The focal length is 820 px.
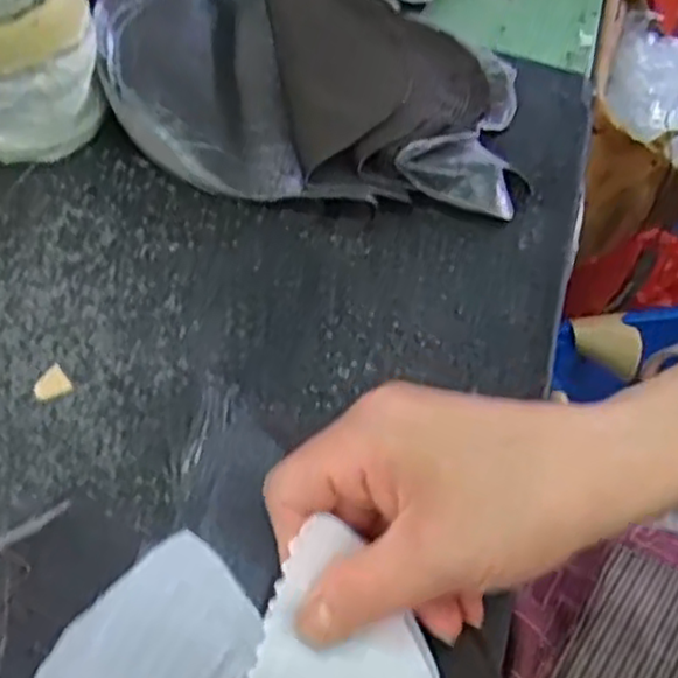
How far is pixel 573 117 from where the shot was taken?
17.42 inches

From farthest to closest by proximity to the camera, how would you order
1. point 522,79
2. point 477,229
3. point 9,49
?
point 522,79 → point 477,229 → point 9,49

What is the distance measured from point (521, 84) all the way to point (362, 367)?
0.200 m

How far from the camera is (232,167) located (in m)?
0.385

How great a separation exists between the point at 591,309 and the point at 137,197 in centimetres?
49.1

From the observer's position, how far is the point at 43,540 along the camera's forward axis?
0.266m

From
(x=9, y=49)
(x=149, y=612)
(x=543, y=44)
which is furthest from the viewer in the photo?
(x=543, y=44)

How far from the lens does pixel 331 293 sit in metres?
0.351

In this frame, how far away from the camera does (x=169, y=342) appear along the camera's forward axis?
13.01 inches

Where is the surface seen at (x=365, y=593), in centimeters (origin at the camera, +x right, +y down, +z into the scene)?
(0.8, 7.3, 23.8)

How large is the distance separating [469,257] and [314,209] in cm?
7.4

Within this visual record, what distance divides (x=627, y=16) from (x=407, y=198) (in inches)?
12.23

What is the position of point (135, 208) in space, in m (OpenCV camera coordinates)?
(-0.092, -0.060, 0.370)

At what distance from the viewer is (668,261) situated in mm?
800

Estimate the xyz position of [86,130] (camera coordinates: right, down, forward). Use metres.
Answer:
(-0.118, -0.098, 0.379)

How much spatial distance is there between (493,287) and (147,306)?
15.2 centimetres

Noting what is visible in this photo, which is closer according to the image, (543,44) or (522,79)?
(522,79)

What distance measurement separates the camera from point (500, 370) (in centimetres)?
34.2

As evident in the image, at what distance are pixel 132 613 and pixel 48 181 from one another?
21.2 cm

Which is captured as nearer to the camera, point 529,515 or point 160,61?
point 529,515

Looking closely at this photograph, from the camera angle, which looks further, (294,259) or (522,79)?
(522,79)

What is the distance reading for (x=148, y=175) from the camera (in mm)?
379

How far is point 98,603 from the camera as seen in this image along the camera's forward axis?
253mm
